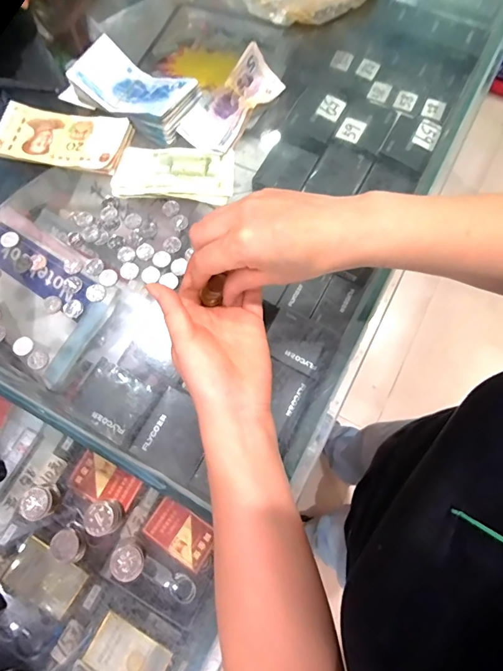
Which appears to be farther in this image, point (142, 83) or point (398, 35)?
point (398, 35)

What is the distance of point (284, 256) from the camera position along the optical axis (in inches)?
10.16

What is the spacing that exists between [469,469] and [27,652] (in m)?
0.534

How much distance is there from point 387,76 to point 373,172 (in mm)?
277

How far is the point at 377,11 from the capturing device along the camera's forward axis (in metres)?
0.596

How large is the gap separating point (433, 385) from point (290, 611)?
121.7 cm

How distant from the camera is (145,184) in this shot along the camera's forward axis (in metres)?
0.416

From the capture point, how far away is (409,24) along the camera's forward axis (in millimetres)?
635

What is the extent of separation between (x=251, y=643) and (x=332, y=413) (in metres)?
0.180

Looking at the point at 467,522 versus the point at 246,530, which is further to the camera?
the point at 246,530

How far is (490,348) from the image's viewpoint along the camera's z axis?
1.220 m

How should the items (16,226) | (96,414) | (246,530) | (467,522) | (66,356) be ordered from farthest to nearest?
(16,226) > (66,356) > (96,414) > (246,530) > (467,522)

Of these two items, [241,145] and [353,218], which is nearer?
[353,218]

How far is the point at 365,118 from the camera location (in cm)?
51.7

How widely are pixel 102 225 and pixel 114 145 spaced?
0.099 meters

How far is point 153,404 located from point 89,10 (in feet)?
5.735

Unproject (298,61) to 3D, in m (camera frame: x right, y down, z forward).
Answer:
(0.083, -0.482, 0.682)

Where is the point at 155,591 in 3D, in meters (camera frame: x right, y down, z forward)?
(-0.117, 0.313, 0.473)

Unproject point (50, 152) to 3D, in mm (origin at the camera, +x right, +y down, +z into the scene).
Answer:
(-224, -204, 432)

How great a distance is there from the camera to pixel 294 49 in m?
0.674

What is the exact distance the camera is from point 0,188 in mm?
683

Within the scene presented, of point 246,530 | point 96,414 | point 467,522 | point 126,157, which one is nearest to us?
point 467,522

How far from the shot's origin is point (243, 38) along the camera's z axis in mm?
798
